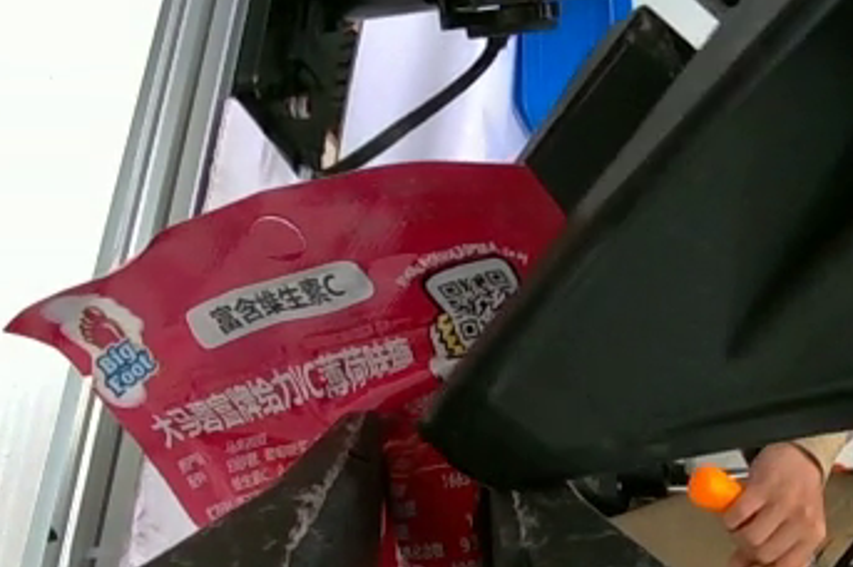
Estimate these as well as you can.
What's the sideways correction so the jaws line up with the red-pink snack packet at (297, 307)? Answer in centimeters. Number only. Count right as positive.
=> -1.8
